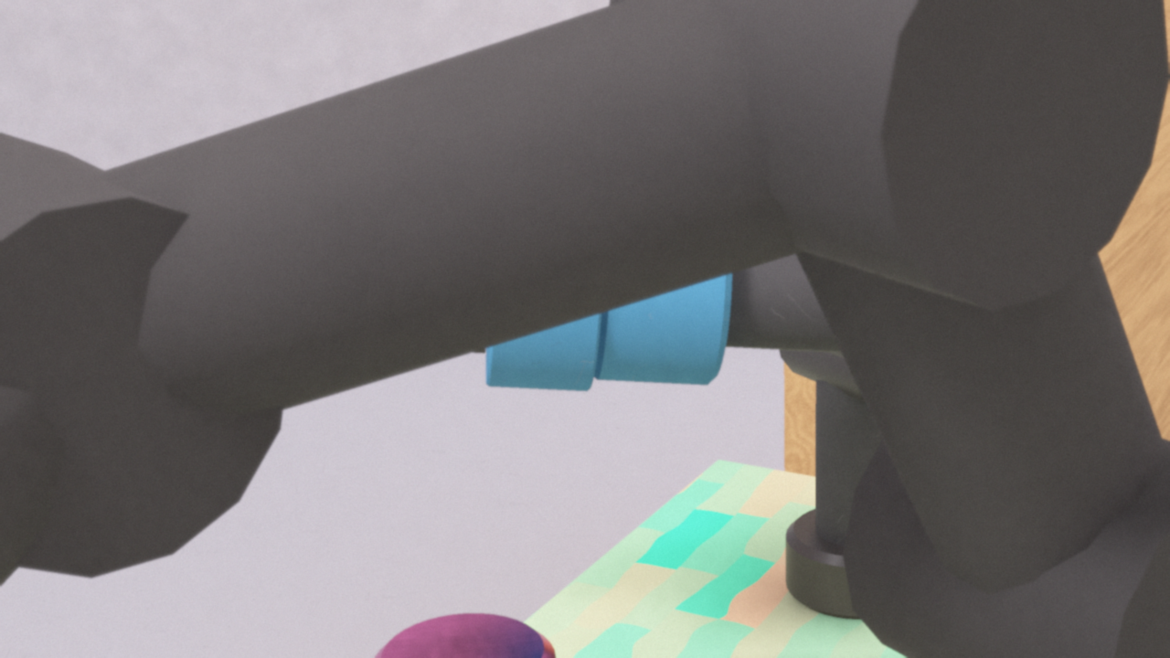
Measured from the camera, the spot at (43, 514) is 0.395 m away.
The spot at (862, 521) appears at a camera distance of 0.512 m.
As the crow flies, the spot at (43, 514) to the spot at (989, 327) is 0.222 m.
